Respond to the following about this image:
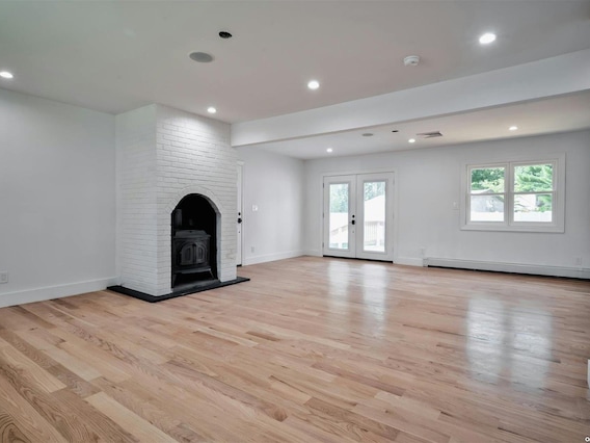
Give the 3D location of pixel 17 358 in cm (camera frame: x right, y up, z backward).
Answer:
(-217, -107, -261)

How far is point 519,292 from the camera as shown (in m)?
4.91

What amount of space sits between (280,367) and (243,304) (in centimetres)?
180

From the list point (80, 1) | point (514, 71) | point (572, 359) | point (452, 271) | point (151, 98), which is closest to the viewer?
point (80, 1)

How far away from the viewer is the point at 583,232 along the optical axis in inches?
229

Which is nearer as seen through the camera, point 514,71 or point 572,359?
point 572,359

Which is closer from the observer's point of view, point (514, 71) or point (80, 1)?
point (80, 1)

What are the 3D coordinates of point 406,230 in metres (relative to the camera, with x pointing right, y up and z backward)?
(2.46, -0.20, -7.49)

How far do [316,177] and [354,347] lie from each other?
6236 mm

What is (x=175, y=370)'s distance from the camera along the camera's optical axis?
245 cm

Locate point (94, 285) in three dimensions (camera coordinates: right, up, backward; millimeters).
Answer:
(-2880, -915, -4794)

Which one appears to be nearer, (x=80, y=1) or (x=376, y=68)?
(x=80, y=1)

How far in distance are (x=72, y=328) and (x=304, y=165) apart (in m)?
6.59

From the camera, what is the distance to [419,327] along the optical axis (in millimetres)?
3417

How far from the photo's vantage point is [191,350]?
9.16 feet

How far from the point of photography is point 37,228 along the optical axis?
424cm

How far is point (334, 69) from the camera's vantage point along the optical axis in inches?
131

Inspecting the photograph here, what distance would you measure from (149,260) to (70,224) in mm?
1180

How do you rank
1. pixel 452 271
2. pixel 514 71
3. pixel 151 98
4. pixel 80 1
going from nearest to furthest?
pixel 80 1 < pixel 514 71 < pixel 151 98 < pixel 452 271

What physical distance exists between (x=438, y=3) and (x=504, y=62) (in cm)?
136

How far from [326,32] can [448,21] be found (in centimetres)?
89

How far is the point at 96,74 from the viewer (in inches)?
137

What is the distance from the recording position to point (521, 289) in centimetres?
511
